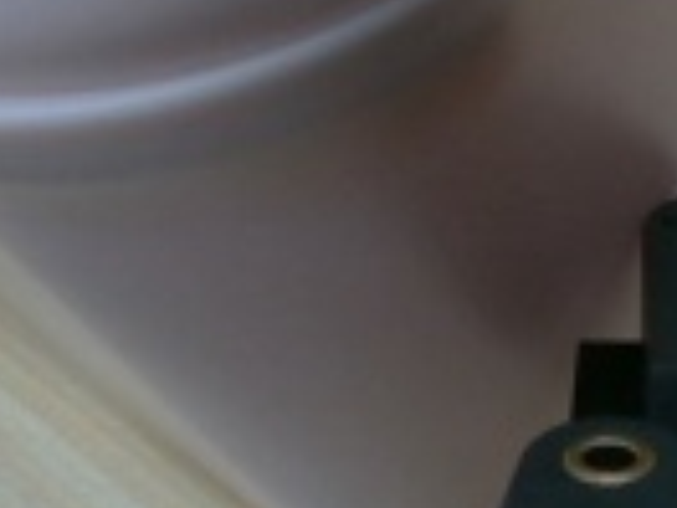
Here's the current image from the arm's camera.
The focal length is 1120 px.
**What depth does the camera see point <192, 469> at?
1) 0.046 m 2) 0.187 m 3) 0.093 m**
2) 0.187 m

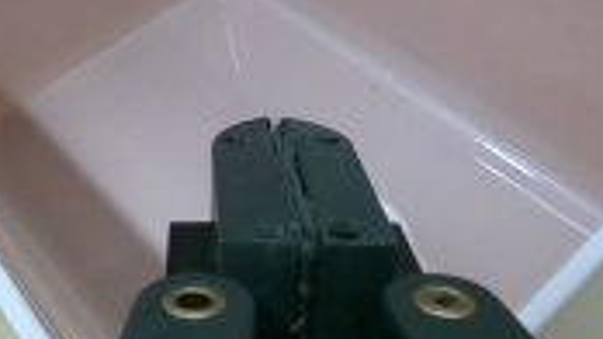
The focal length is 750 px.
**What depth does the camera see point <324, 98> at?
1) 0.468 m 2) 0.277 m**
2) 0.277 m

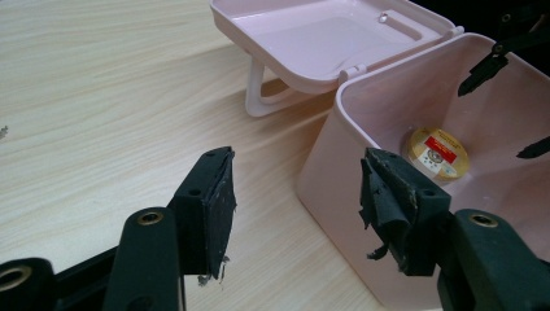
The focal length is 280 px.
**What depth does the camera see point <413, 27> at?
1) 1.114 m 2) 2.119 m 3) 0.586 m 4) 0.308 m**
4) 0.308 m

